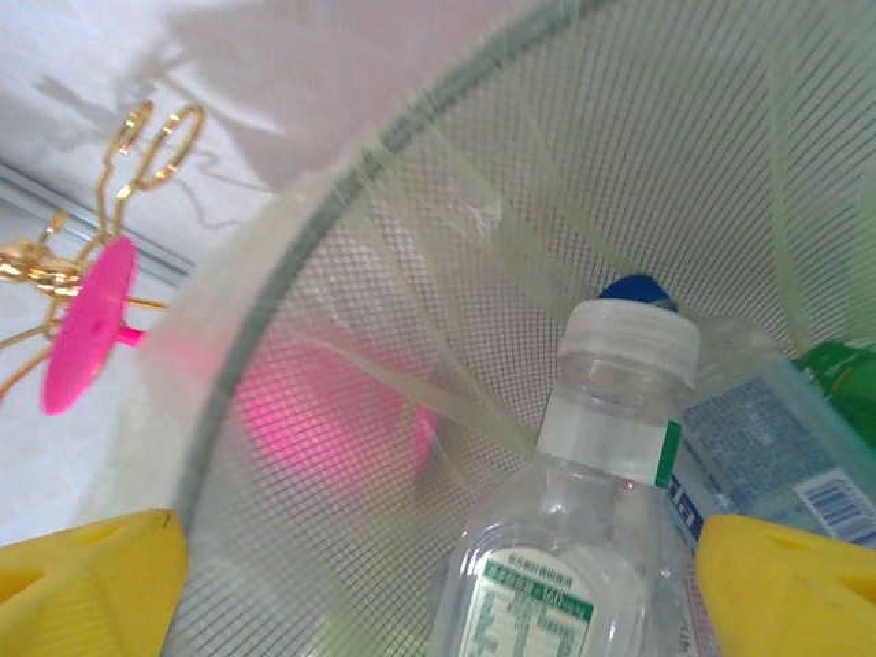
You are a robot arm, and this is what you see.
Q: To move the blue-capped bottle at (765,451) off the picture by the shortest route, should it be slid left or right?
A: right
Q: If the gripper needs to retreat from the blue-capped bottle at (765,451), does it go right or left from the camera's viewpoint?
A: left
